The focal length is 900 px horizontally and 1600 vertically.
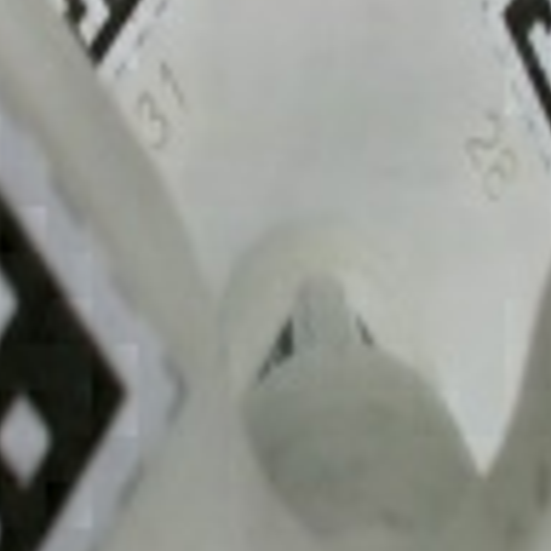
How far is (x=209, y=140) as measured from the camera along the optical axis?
150 mm

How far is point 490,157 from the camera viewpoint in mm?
144

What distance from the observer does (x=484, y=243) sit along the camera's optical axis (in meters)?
0.14

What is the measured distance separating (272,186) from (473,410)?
0.129 ft

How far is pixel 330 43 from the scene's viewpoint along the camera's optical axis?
0.544 ft

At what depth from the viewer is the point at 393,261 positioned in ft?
0.47

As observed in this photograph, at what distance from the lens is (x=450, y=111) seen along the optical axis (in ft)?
0.51

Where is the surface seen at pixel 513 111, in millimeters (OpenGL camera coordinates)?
(38, 15, -145)

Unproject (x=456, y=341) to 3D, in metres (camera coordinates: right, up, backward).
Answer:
(0.029, -0.006, -0.143)

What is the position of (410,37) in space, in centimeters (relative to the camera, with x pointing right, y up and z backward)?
(2.5, 2.4, -16.6)

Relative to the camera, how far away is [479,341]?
0.468 ft

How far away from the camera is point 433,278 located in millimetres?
142

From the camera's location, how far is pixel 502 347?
0.468 ft
